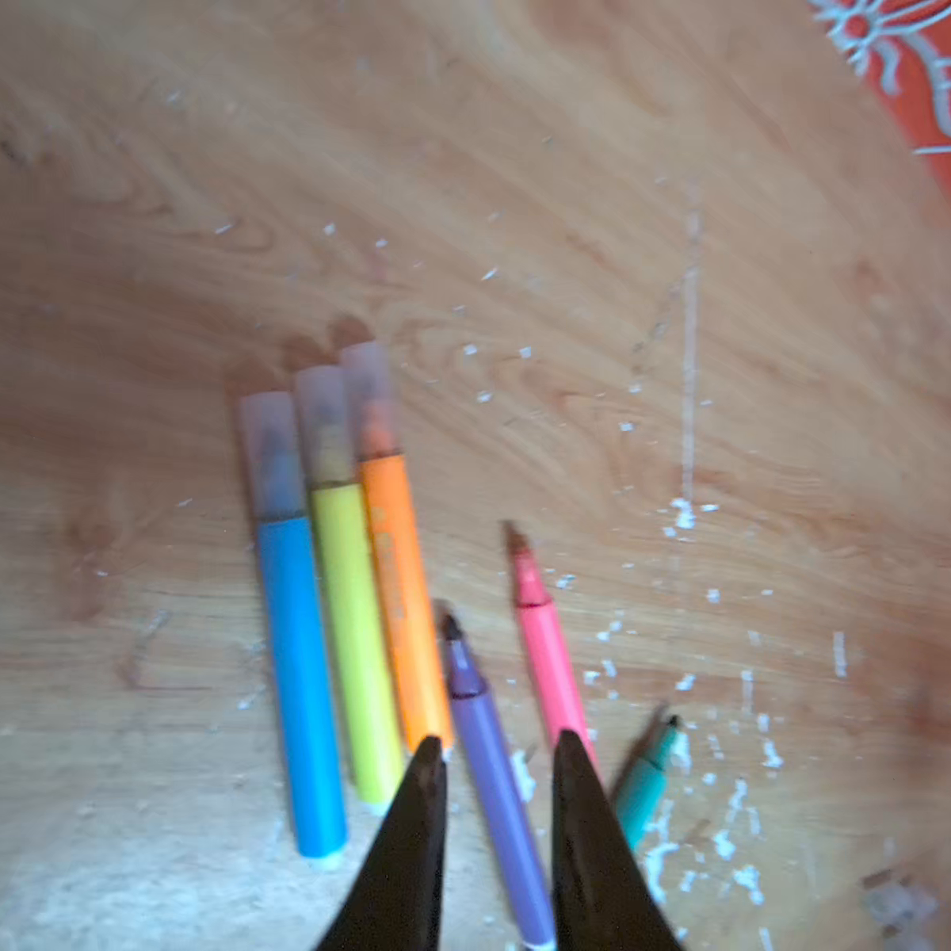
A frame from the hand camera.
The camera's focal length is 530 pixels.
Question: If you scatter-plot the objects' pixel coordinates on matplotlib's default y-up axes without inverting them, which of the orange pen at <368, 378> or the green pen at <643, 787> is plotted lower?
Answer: the orange pen

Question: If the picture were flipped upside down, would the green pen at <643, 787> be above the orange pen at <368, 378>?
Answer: yes

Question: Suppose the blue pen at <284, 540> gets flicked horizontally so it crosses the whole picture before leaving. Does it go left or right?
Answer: right

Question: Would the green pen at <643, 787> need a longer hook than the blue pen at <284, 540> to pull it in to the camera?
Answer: yes

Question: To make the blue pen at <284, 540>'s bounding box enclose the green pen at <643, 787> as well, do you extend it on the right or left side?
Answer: right

